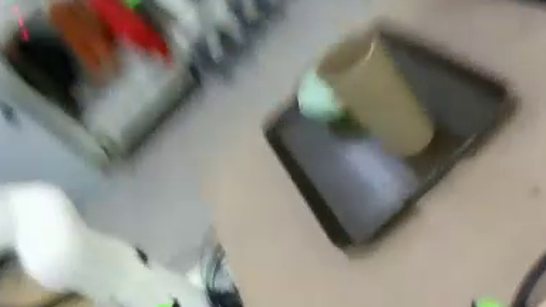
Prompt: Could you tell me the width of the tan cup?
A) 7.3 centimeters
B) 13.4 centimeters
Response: A) 7.3 centimeters

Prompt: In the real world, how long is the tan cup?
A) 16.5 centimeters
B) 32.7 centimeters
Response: A) 16.5 centimeters

